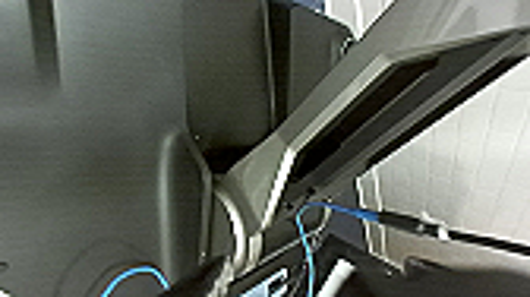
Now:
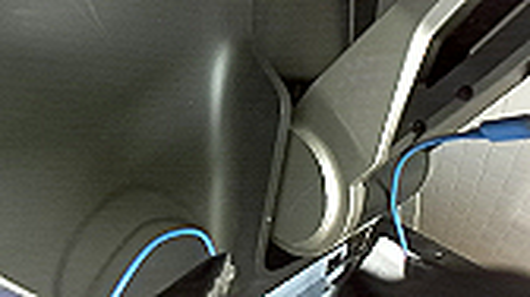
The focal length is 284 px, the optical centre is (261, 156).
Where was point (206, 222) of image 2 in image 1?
[159, 261]
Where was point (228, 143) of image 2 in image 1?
[172, 204]
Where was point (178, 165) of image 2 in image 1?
[136, 222]
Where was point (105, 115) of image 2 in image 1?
[86, 195]
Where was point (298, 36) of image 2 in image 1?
[230, 118]
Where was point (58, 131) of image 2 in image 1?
[55, 209]
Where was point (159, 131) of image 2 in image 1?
[122, 201]
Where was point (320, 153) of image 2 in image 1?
[231, 211]
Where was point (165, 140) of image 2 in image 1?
[126, 206]
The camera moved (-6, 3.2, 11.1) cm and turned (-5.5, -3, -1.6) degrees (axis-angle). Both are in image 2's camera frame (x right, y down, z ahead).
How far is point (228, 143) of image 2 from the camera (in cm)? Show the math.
Match in image 1: (172, 204)
Lens distortion: small
Corrected for the turn = (172, 204) rotated by (5.5, 3, 1.6) degrees = (188, 174)
Disparity in x = 188 - 228 = -40 px
Pixels from centre = 188 - 261 = -73 px
Depth = (focal length * move right - pixels from centre * move ahead) / disparity = (284 * (-6) - (-73) * 11.1) / (-40) = (-1704 - (-810.3)) / (-40) = -893.7 / (-40) = 22.3 cm
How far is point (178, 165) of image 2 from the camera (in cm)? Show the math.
Match in image 1: (136, 222)
Lens distortion: small
Corrected for the turn = (136, 222) rotated by (5.5, 3, 1.6) degrees = (154, 190)
Disparity in y = 190 - 165 = 25 px
Pixels from centre = 190 - 156 = 34 px
Depth = (focal length * move down - pixels from centre * move ahead) / disparity = (284 * 3.2 - 34 * 11.1) / 25 = (908.8 - 377.4) / 25 = 531.4 / 25 = 21.3 cm
